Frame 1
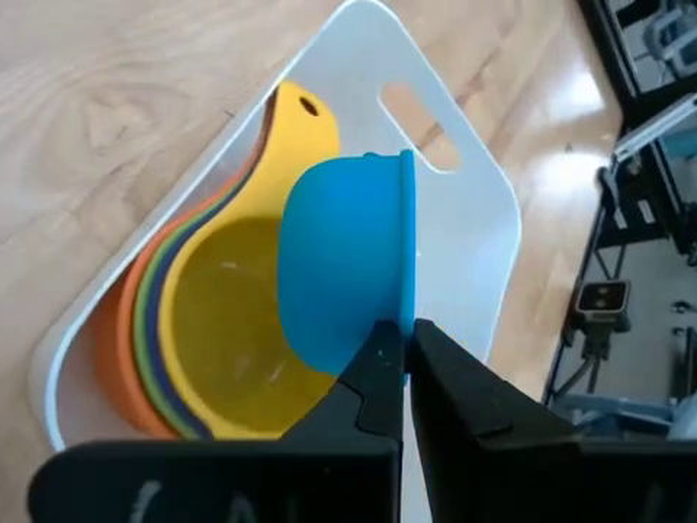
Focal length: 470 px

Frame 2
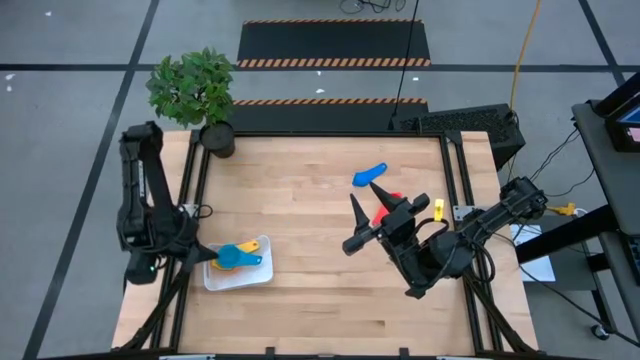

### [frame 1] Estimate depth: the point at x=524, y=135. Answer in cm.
That's 45.4cm.

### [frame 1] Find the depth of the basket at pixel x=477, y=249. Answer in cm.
I'd estimate 23.9cm.

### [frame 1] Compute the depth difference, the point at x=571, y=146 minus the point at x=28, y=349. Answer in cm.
37.9cm.

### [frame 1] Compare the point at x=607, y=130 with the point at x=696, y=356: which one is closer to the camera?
The point at x=607, y=130, by the look of it.

